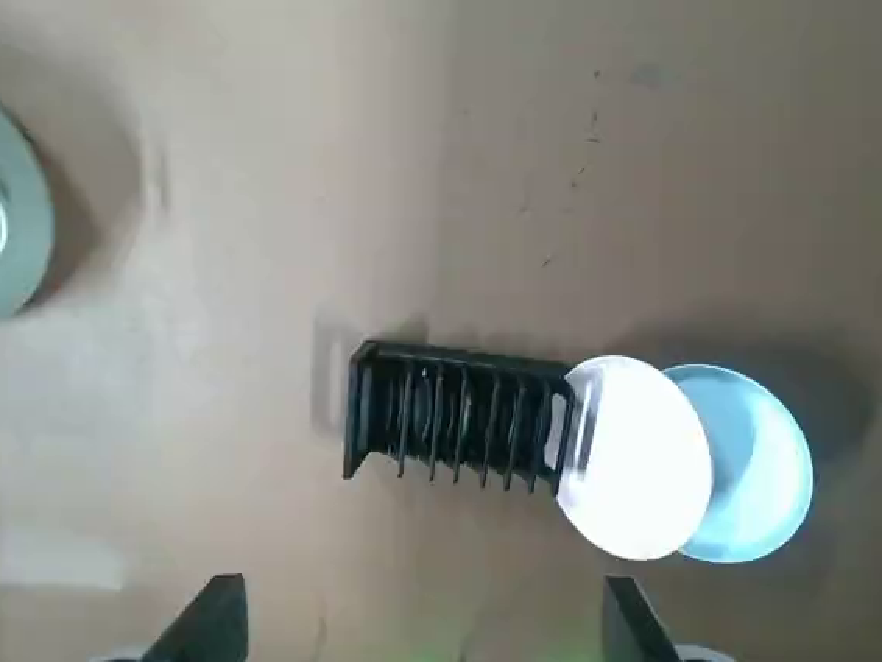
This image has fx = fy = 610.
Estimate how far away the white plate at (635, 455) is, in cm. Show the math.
Actual size ≈ 17.8 cm
Edge pixels: (628, 558), (646, 364)
Size in pixels = √((646 - 628)² + (558 - 364)²) = 195 px
Distance from the camera = focal length × actual size / size in pixels = 610 × 17.8 / 195 = 55.7 cm
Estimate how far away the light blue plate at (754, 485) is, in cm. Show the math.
Actual size ≈ 17.0 cm
Edge pixels: (734, 371), (751, 559)
Size in pixels = √((751 - 734)² + (559 - 371)²) = 189 px
Distance from the camera = focal length × actual size / size in pixels = 610 × 17.0 / 189 = 54.9 cm
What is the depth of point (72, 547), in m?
0.702
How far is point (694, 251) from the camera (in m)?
0.571
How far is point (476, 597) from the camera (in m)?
0.691
